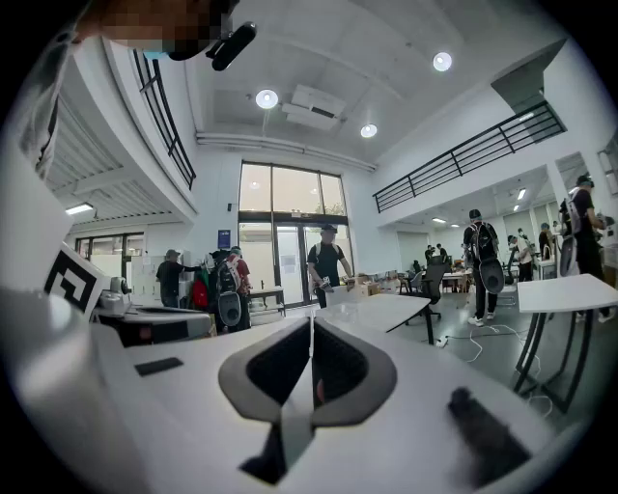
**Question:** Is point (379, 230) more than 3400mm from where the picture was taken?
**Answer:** yes

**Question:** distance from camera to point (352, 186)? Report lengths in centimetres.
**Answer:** about 508.2cm

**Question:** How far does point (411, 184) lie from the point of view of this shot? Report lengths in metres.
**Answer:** about 3.872m

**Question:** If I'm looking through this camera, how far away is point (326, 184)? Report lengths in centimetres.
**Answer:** about 505.0cm

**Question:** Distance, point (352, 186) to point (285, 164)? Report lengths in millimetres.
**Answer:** about 2540mm

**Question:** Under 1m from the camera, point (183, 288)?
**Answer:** no

